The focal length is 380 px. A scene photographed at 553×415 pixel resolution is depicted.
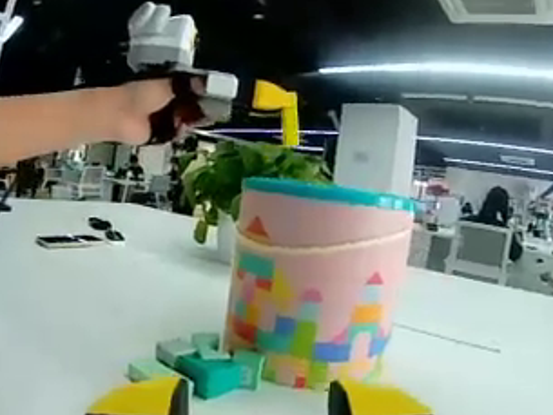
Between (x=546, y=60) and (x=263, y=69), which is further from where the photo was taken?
(x=263, y=69)

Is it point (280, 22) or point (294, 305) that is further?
point (280, 22)

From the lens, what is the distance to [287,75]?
495.8 cm

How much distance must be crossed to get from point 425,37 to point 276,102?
3631 mm

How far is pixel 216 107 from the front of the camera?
379mm

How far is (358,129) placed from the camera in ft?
17.59

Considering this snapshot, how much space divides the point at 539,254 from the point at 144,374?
3.11m

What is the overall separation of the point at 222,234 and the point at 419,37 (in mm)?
3392

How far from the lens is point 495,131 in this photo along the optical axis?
17.669 feet

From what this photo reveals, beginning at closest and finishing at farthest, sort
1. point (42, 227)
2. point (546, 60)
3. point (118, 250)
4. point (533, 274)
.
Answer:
point (118, 250) < point (42, 227) < point (533, 274) < point (546, 60)

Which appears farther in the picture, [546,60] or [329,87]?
[329,87]

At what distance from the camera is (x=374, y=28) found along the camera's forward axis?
3.35 metres

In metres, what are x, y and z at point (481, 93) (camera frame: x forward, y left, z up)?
(4.501, -2.820, 1.542)

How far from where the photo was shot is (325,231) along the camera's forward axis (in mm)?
345

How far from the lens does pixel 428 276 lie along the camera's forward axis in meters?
1.05

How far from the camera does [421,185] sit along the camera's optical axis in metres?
5.95

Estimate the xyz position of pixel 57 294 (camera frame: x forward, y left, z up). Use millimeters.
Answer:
(493, 327, -132)

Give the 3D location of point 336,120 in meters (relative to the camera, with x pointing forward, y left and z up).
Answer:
(5.655, -0.923, 1.319)

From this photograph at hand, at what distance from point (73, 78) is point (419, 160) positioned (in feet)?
18.64

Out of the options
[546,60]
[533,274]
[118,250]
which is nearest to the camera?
[118,250]

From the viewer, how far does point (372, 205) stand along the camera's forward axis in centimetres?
34.6

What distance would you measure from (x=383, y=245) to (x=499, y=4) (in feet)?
9.11

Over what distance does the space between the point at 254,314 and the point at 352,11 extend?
3423 millimetres
